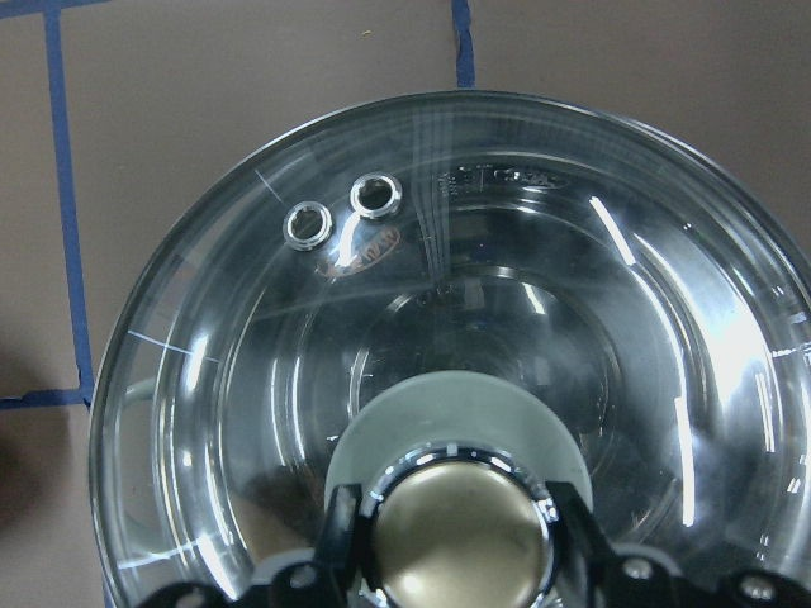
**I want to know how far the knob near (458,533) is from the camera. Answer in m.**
0.135

